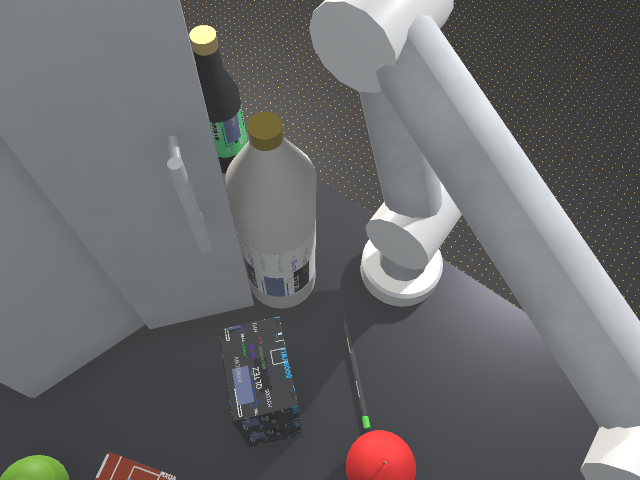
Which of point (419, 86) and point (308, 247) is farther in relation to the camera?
point (308, 247)

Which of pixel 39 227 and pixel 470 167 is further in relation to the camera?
pixel 39 227

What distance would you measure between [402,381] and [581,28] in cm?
174.3

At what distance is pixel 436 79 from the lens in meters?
0.401

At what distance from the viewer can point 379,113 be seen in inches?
19.07

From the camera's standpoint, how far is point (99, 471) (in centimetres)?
63.3

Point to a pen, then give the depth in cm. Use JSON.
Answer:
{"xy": [356, 375], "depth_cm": 68.1}

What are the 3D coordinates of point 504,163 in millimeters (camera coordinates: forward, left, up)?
(389, -127, 53)

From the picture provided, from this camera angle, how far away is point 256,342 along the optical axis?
546 mm

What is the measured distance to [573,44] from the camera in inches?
75.04

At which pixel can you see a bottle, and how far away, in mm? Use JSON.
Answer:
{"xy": [274, 213], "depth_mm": 522}

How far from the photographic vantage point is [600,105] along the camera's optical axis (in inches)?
70.07

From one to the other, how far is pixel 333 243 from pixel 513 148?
403 mm

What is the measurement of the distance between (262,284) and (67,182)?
0.950 feet

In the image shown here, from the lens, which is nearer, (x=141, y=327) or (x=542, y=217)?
(x=542, y=217)

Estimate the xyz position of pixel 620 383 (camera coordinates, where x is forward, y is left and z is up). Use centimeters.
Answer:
(36.3, -19.4, -9.3)

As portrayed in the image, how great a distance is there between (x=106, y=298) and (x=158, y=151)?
257mm

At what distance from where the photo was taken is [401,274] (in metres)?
0.695

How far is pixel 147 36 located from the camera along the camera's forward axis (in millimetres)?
333
